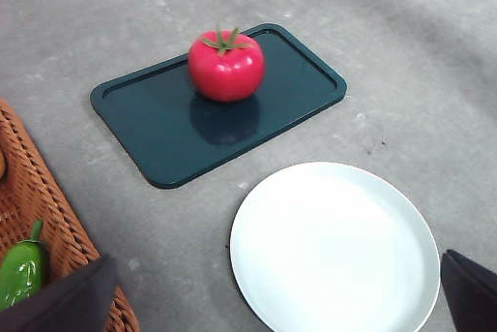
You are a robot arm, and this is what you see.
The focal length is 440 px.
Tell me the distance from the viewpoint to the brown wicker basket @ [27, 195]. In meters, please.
The brown wicker basket @ [27, 195] sits about 0.363 m away.

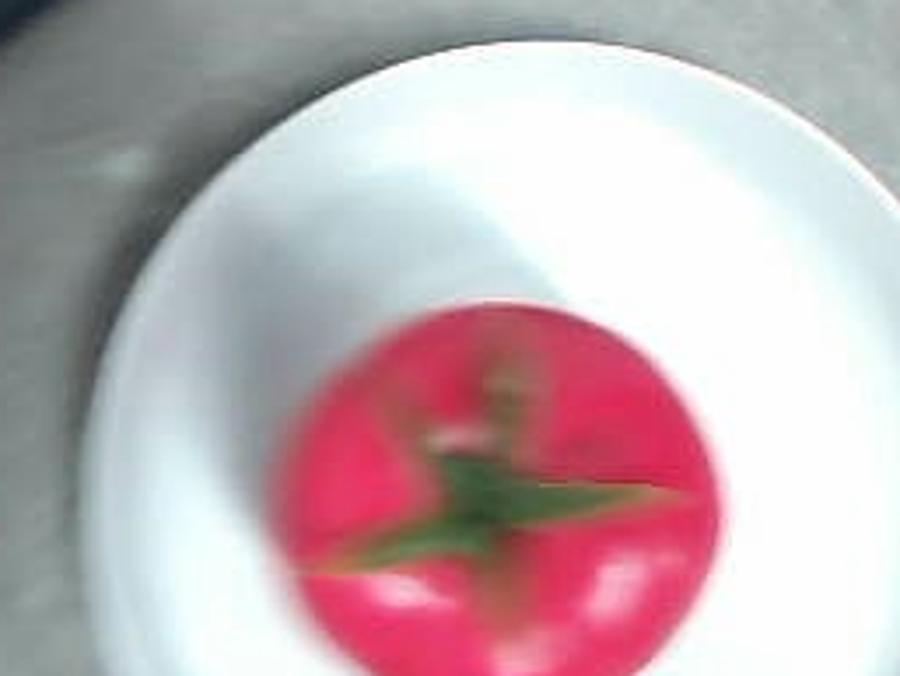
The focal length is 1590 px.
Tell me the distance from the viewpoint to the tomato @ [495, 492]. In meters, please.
The tomato @ [495, 492] sits about 0.279 m away.

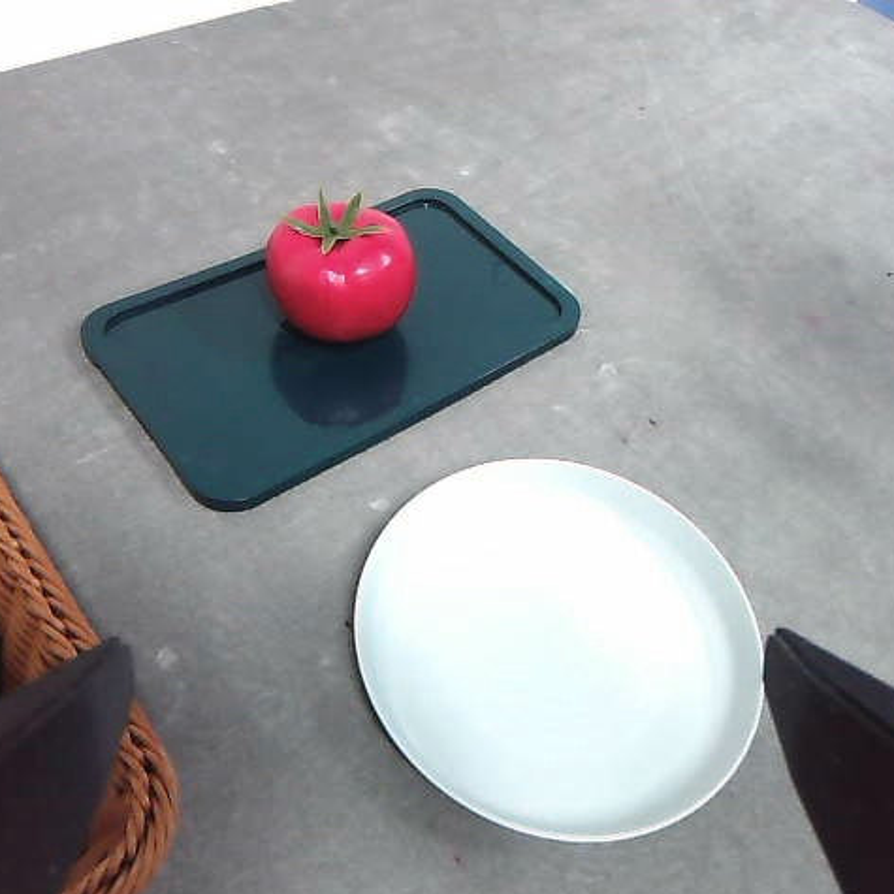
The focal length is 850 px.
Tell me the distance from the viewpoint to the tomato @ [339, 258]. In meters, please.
The tomato @ [339, 258] sits about 0.467 m away.

